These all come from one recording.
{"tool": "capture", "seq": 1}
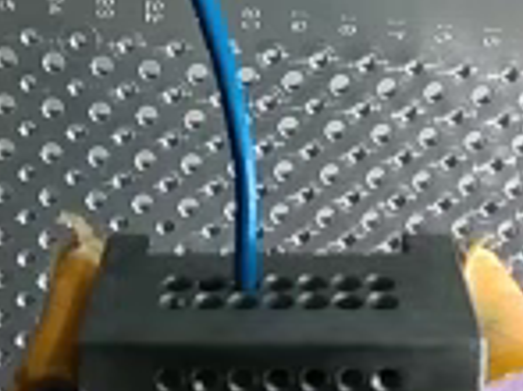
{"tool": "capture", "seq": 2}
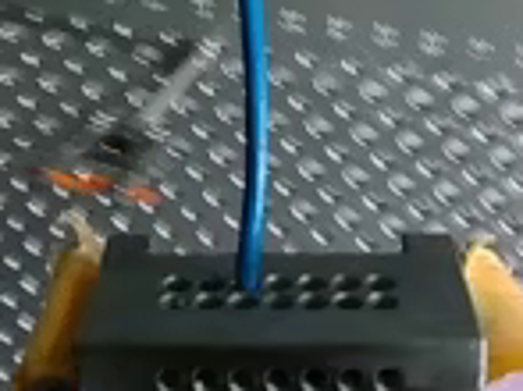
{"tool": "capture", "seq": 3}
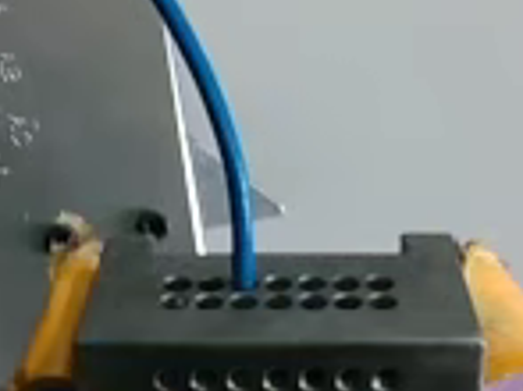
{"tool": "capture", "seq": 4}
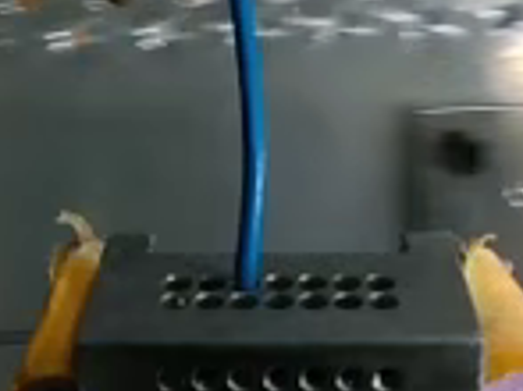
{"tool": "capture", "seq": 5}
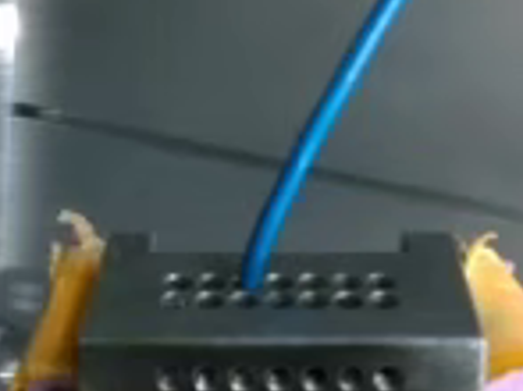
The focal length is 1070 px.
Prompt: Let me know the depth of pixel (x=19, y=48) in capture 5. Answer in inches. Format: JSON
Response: {"result_in": 11.7}

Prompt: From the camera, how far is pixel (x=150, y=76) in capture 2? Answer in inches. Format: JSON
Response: {"result_in": 18.3}

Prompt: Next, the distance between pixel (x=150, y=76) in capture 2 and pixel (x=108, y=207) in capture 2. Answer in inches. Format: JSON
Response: {"result_in": 2.6}

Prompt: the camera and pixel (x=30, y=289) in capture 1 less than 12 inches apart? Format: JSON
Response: {"result": false}

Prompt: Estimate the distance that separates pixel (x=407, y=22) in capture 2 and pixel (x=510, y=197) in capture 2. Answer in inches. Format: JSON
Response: {"result_in": 3.5}

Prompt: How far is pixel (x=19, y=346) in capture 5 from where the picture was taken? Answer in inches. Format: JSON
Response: {"result_in": 12.6}

